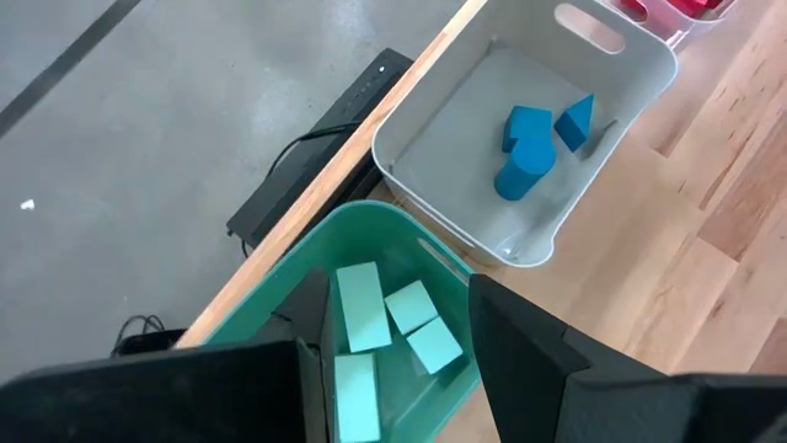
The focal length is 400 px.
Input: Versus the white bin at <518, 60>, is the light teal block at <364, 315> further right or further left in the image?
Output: left
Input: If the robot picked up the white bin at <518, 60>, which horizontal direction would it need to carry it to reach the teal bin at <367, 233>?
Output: left
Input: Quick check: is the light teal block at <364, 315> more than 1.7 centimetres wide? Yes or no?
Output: yes
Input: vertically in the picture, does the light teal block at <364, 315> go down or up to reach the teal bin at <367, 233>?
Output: up
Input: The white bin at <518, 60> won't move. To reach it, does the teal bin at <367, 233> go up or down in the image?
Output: up
